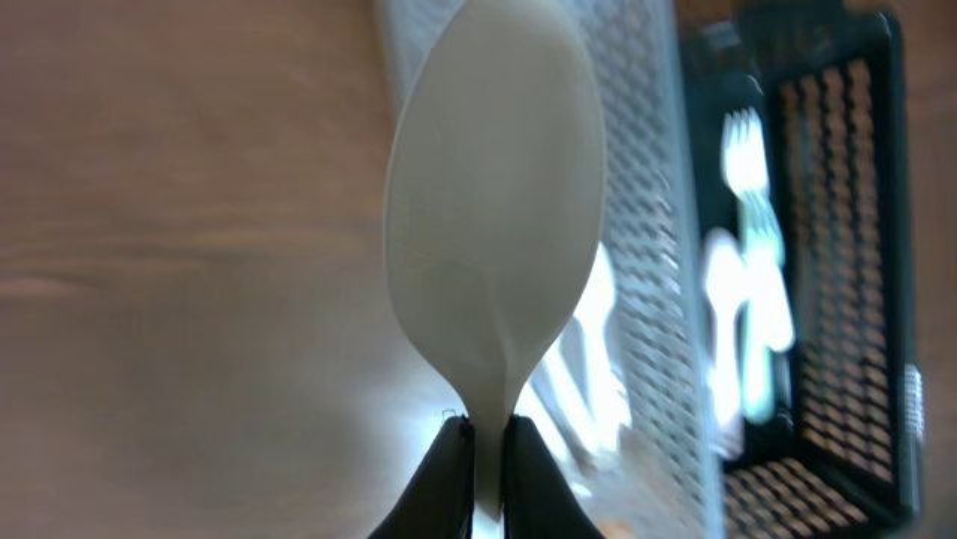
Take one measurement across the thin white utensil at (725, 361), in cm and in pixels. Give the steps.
Physical size ≈ 16.1 cm
Opposite edges: (725, 231), (725, 457)
Size in pixels = 457 - 231 = 226 px
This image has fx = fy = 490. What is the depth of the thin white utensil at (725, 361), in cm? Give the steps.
Distance from the camera = focal length · physical size / size in pixels = 490 · 16.1 / 226 = 34.9 cm
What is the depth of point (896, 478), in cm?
28.3
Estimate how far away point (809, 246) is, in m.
0.310
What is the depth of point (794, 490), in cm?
31.9
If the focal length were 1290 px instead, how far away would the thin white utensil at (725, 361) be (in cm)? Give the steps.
Distance from the camera = focal length · physical size / size in pixels = 1290 · 16.1 / 226 = 91.9 cm
